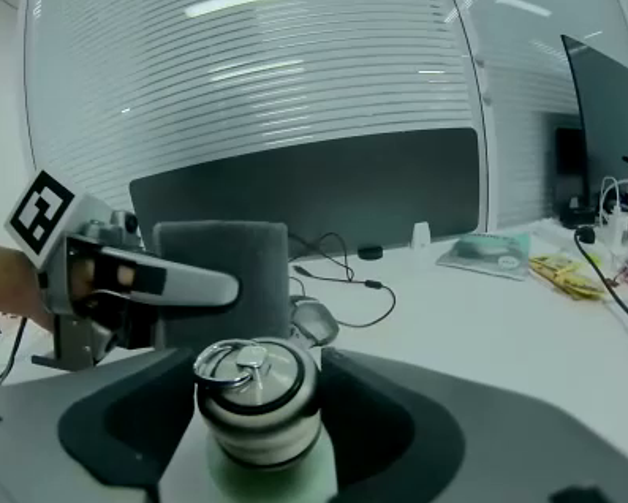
- Tell me the distance from the viewpoint to point (429, 195). [centimeters] Round it.
= 52
- In this photo, does point (144, 291) lie less than 6cm from the point the shot was taken from? Answer yes or no.
= No
- Guess how far point (287, 222) is from the lens. [centimeters] Round it.
= 51
- Guess how far point (192, 279) is from the lens. [centimeters] Round it.
= 15
